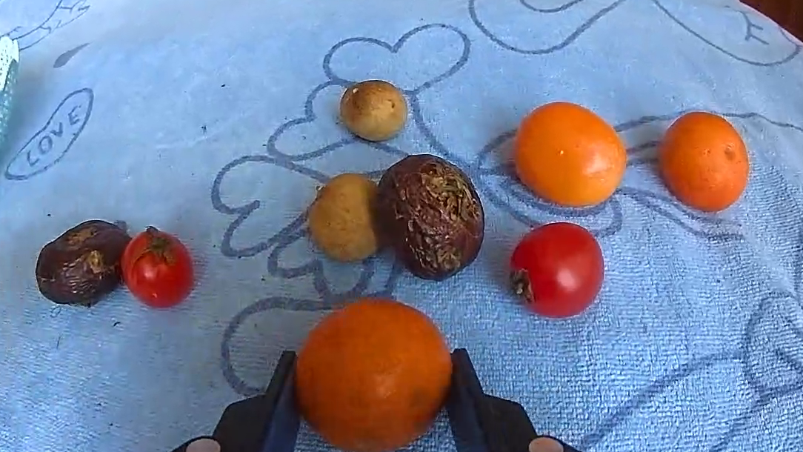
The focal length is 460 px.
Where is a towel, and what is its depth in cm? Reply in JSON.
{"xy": [712, 425], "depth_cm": 10.1}
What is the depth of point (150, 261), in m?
0.14
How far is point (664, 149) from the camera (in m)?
0.15
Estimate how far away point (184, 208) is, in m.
0.18
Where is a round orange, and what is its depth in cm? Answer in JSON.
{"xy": [373, 381], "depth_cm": 9.8}
